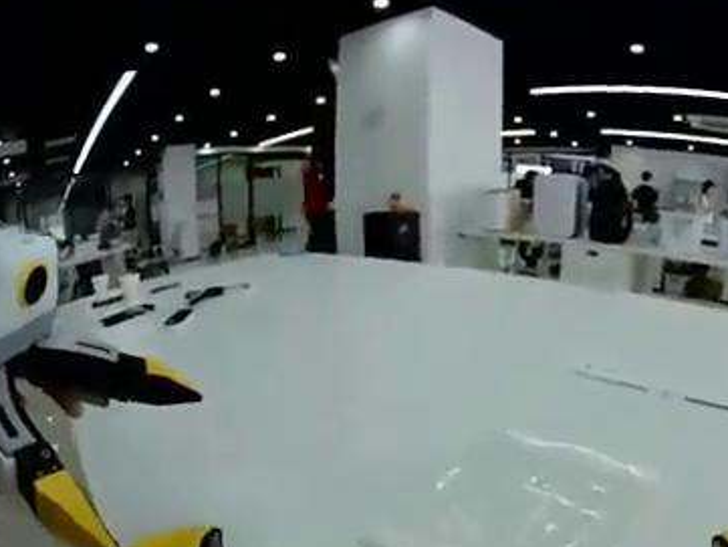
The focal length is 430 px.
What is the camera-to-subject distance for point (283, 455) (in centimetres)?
39.7

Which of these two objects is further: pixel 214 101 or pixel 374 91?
pixel 214 101

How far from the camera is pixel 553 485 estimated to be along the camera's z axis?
1.012 ft

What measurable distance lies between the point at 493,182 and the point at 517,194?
23.75 inches

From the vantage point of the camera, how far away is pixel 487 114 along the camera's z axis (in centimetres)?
319.4

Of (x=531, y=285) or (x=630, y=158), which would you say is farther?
(x=630, y=158)

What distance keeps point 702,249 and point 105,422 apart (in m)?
2.757

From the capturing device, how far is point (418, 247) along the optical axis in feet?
9.557

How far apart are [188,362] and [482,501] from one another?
54.8 cm

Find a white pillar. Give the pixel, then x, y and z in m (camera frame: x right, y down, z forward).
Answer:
[418,138], at (0.342, -0.946, 2.849)

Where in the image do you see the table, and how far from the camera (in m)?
[321, 360], 0.652 m

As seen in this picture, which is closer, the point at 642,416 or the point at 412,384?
the point at 642,416

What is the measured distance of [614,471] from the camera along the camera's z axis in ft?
1.020

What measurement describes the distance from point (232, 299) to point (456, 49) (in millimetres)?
2675

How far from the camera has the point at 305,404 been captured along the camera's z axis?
508 mm

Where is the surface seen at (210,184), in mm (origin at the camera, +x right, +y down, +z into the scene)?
(-2337, -1357, 6032)

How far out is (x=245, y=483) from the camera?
352mm

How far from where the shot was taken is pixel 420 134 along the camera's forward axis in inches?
111.32

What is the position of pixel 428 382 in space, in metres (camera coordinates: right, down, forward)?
(0.084, 0.145, 0.547)
